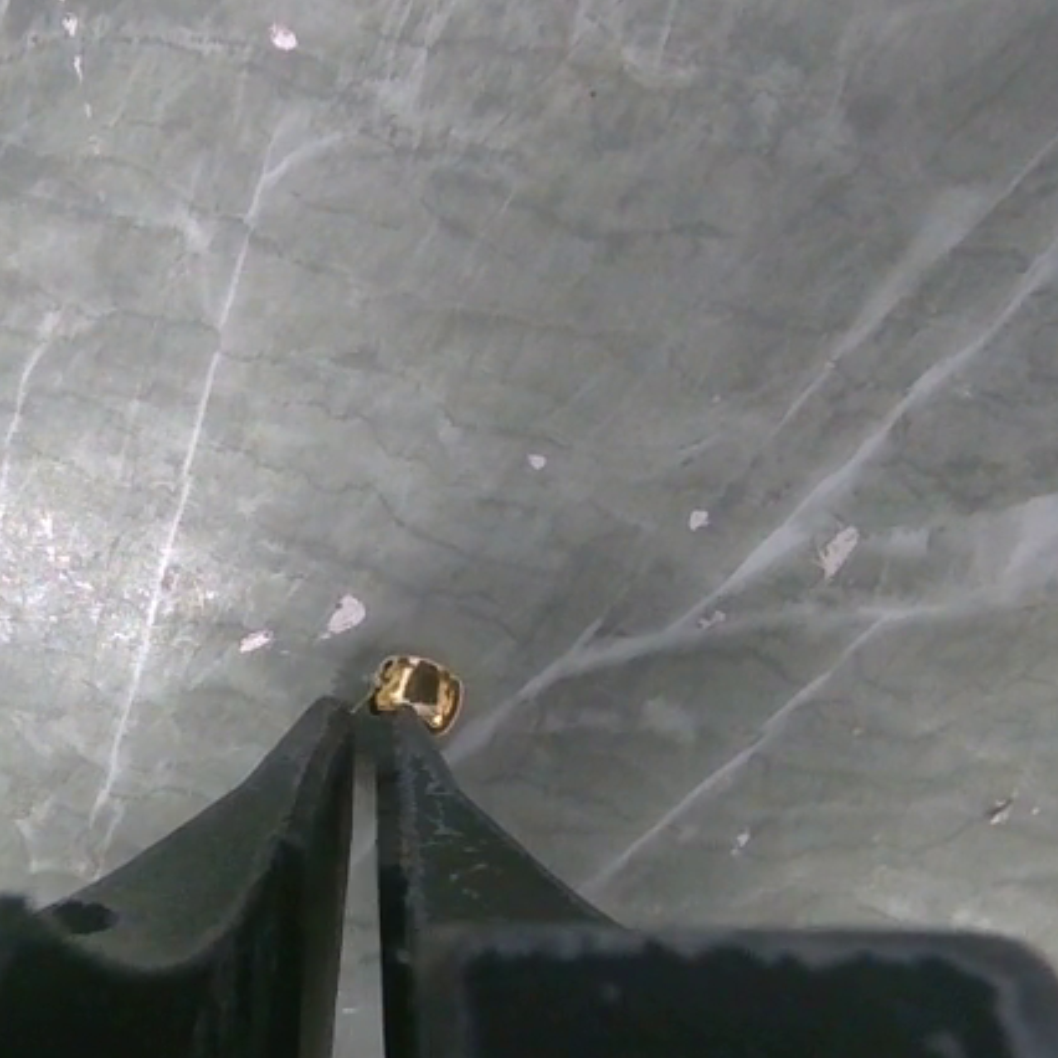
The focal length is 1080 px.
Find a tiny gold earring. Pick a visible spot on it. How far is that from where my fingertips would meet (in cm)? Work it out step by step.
Where the fingertips would meet: at (363, 724), depth ≈ 14.9 cm
Tiny gold earring: at (415, 694), depth ≈ 15.0 cm
Ahead = object depth - fingertip depth = 15.0 - 14.9 = 0.1 cm
Right of the fingertips ≈ 0.7 cm
Down from the fingertips ≈ -0.4 cm
Total distance = √(ahead² + right² + down²) = √(0.1² + 0.7² + (-0.4)²) = 0.8 cm
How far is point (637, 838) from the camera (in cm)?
15.9
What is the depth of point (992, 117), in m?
0.128
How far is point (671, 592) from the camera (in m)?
0.147
